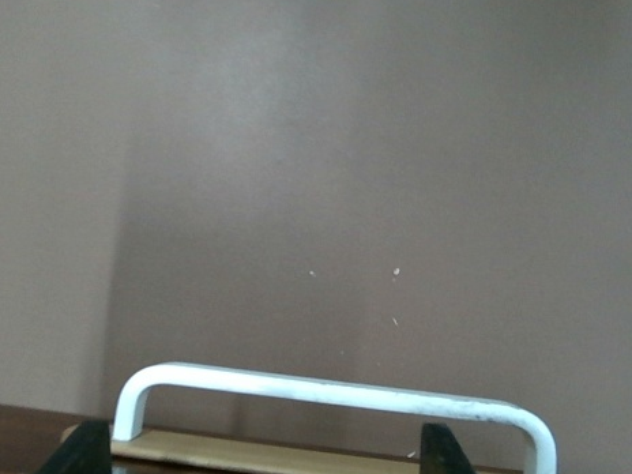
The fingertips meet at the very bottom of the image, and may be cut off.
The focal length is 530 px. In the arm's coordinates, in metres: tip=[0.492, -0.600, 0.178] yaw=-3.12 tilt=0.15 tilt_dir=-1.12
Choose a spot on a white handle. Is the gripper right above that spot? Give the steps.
White handle: at (202, 376)
Where the gripper would land: (301, 360)
Gap right in the image ≈ -0.029 m
Gap up in the image ≈ 0.018 m (as if seen from straight overhead; perspective puts the point's pixel below the landing spot)
Image right, in the arm's axes = (cos(yaw), sin(yaw)) = (cos(-3.12), sin(-3.12)) = (-1.000, -0.022)
Image up, in the arm's axes = (-sin(yaw), cos(yaw)) = (0.022, -1.000)
Move = gap right · image right + gap up · image up = -0.029 · (-1.000, -0.022) + 0.018 · (0.022, -1.000) = (0.029, -0.017) m
New position = tip + move = (0.492, -0.600) + (0.029, -0.017) = (0.521, -0.617) m
Length of the move = √(0.029² + (-0.017)²) = 0.034 m
Lined up (within 0.02 m)? 0.034 ≥ 0.02, so no
